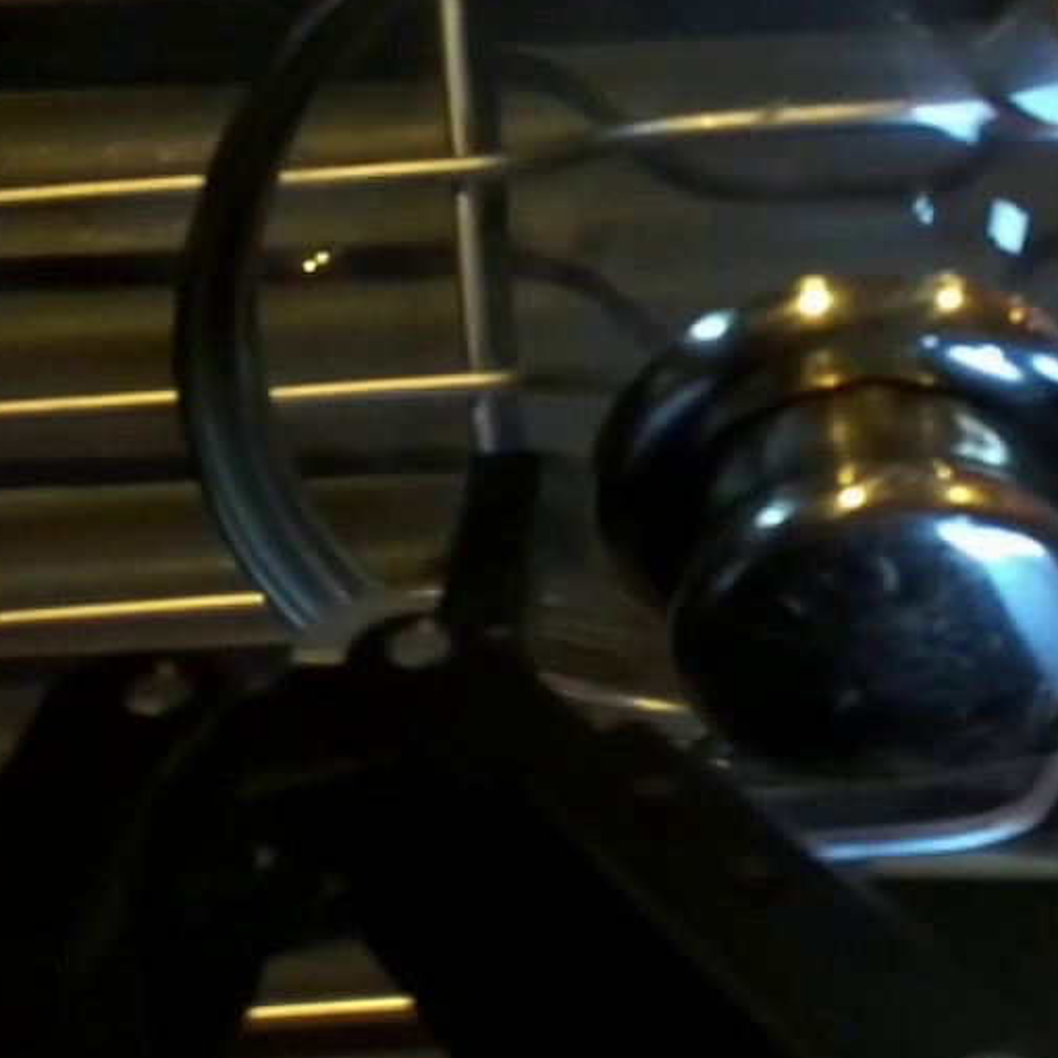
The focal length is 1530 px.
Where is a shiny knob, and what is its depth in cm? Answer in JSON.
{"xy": [855, 454], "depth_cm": 15.1}
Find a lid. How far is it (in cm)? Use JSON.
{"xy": [909, 215], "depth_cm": 23.6}
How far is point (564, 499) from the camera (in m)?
0.214
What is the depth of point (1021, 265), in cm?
23.2
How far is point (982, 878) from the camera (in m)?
0.097
